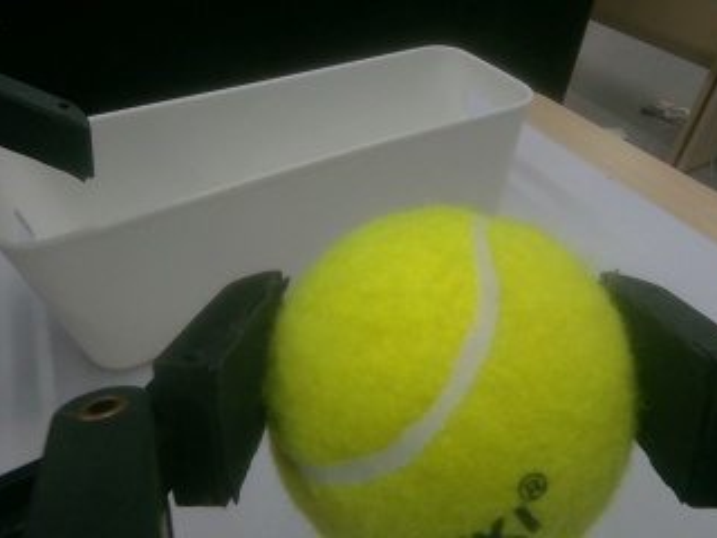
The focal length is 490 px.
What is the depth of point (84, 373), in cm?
25.1
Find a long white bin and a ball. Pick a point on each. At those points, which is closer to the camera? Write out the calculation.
Long white bin: at (258, 191), depth ≈ 22.0 cm
Ball: at (449, 370), depth ≈ 6.6 cm
Compare the depths: 6.6 < 22.0
Closer: ball
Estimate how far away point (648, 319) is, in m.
0.079
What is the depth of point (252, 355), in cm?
7.6
